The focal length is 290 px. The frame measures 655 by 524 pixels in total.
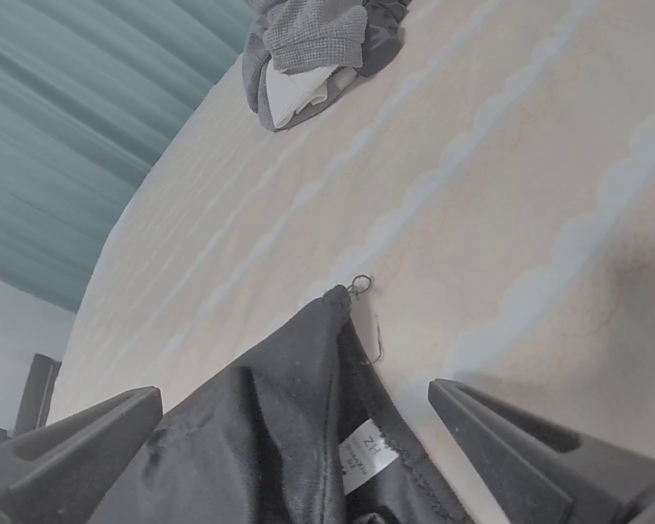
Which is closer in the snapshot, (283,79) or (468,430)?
(468,430)

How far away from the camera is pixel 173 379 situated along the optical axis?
0.765ft

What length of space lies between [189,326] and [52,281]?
243.2 cm

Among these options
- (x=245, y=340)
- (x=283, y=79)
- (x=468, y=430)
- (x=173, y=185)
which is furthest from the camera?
(x=173, y=185)

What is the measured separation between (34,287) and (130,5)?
2178 millimetres

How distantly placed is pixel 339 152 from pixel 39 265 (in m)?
2.50

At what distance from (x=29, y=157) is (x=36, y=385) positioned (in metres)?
1.64

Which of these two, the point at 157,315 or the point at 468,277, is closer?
the point at 468,277

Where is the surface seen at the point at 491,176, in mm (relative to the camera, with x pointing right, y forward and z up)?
(78, 127, 38)

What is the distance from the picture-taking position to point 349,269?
0.16m

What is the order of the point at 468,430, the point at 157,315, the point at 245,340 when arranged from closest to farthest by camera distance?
the point at 468,430 < the point at 245,340 < the point at 157,315

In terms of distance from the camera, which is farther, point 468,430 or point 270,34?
point 270,34

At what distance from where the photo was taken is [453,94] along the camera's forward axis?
6.31 inches

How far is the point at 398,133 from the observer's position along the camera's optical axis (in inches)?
7.06

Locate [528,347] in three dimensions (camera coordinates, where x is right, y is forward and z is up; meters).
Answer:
(0.071, 0.093, -0.030)

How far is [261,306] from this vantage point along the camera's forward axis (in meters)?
0.20

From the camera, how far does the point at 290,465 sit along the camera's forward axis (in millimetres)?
110

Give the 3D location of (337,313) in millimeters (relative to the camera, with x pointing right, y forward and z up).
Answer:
(5, 134, -24)

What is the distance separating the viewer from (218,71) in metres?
1.20

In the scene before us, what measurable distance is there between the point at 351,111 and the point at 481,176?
0.14 meters

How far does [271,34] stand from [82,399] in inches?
26.78

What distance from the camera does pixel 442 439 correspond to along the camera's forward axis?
99 mm

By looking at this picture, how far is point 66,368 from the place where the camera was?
69.2 centimetres
